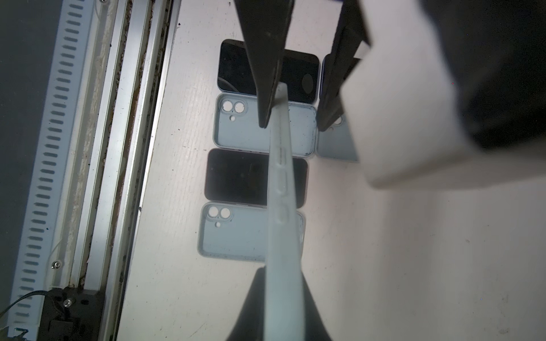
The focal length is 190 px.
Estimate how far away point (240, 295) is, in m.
0.28
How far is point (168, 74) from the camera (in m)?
0.28
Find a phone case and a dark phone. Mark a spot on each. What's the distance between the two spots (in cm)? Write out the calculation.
Phone case: pixel (232, 237), depth ~ 28.3 cm
Dark phone: pixel (236, 181), depth ~ 27.9 cm
Gap across the image ~ 7.8 cm
Depth gap = 28.3 - 27.9 = 0.4 cm
Distance = sqrt(gap across the image**2 + depth gap**2) = sqrt(7.8**2 + 0.4**2) = 7.8 cm
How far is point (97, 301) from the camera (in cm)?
26.2
